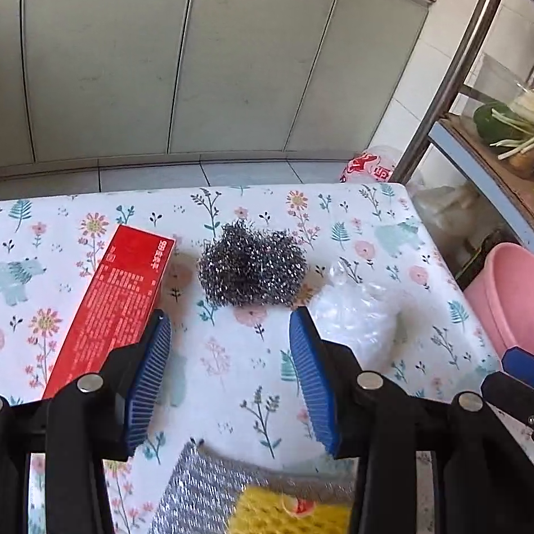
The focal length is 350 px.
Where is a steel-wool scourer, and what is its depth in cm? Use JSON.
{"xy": [252, 265], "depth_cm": 22.5}
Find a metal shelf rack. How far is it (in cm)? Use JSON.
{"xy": [480, 171], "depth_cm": 47.7}
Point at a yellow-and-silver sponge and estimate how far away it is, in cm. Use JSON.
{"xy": [269, 524], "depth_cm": 11.8}
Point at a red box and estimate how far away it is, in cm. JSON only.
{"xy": [111, 304], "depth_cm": 18.9}
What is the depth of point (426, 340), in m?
0.247
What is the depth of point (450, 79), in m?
0.501
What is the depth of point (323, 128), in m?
1.141
